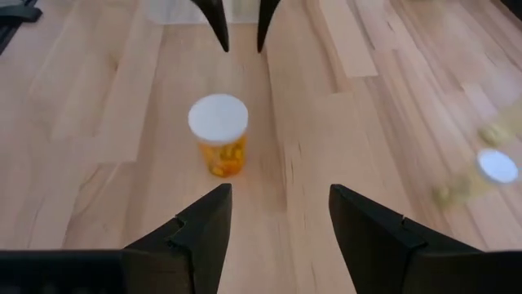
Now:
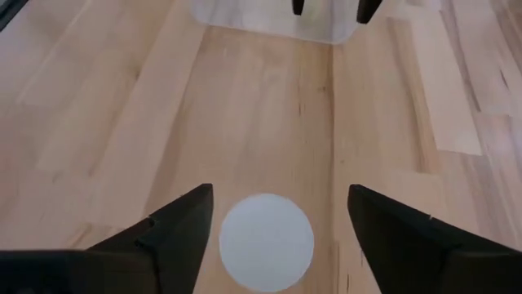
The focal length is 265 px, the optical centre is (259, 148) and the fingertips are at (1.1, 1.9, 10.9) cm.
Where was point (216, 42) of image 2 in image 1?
[173, 36]
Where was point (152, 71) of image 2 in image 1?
[127, 62]
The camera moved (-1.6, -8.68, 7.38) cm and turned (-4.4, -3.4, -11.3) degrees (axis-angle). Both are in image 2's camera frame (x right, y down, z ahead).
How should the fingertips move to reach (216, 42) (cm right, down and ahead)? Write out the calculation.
In image 1: (173, 36)
Lens distortion: small
Corrected for the turn = (173, 36) rotated by (4.4, 3.4, 11.3) degrees = (213, -1)
Disparity in y = -1 − 42 = -43 px
Pixels from centre = -1 − 148 = -149 px
Depth = (focal length × move down − pixels from centre × move ahead) ÷ disparity = (265 × (-8.68) − (-149) × 7.38) ÷ (-43) = (-2300.2 − (-1099.62)) ÷ (-43) = -1200.58 ÷ (-43) = 27.9 cm
Right of the camera = (x − centre x) × depth ÷ focal length = (216 − 259) × 27.9 ÷ 265 = -4.5 cm
Down from the camera = (y − centre y) × depth ÷ focal length = (42 − 148) × 27.9 ÷ 265 = -11.2 cm
Offset = (right, down, depth) − fingertips = (-4.5, -11.2, 27.9) − (1.1, 1.9, 10.9) = (-5.6, -13.1, 17.0) cm
Is that point where the fingertips would close? no
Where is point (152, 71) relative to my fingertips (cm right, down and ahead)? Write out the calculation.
In image 1: (127, 62)
Lens distortion: small
Corrected for the turn = (127, 62) rotated by (4.4, 3.4, 11.3) degrees = (163, 18)
Disparity in y = 18 − 71 = -53 px
Pixels from centre = 18 − 148 = -130 px
Depth = (focal length × move down − pixels from centre × move ahead) ÷ disparity = (265 × (-8.68) − (-130) × 7.38) ÷ (-53) = (-2300.2 − (-959.4)) ÷ (-53) = -1340.8 ÷ (-53) = 25.3 cm
Right of the camera = (x − centre x) × depth ÷ focal length = (152 − 259) × 25.3 ÷ 265 = -10.2 cm
Down from the camera = (y − centre y) × depth ÷ focal length = (71 − 148) × 25.3 ÷ 265 = -7.4 cm
Offset = (right, down, depth) − fingertips = (-10.2, -7.4, 25.3) − (1.1, 1.9, 10.9) = (-11.3, -9.3, 14.4) cm
Is that point where the fingertips would close? no
